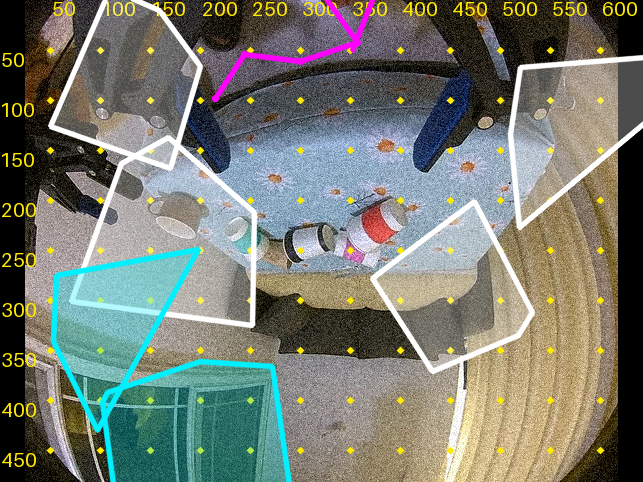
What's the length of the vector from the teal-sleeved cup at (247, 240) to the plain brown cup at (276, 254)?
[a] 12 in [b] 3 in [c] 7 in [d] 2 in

b

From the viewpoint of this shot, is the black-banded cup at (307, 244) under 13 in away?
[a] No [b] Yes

a

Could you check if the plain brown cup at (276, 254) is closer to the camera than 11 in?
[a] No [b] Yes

a

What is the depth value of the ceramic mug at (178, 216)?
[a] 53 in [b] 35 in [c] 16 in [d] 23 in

c

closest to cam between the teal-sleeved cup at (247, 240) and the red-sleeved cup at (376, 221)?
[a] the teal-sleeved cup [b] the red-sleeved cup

b

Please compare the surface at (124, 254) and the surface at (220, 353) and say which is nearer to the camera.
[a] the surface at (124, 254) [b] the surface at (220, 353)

a

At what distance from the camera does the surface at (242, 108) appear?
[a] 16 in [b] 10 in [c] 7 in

a

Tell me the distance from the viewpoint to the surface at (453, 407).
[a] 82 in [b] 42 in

b

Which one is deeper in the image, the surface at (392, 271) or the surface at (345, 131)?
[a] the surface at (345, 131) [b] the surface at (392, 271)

b

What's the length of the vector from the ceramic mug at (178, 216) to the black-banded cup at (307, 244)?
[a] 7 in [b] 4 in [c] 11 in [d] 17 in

c

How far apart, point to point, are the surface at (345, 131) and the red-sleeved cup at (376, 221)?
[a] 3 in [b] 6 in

b

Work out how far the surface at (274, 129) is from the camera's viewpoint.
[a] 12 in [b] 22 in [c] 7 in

a

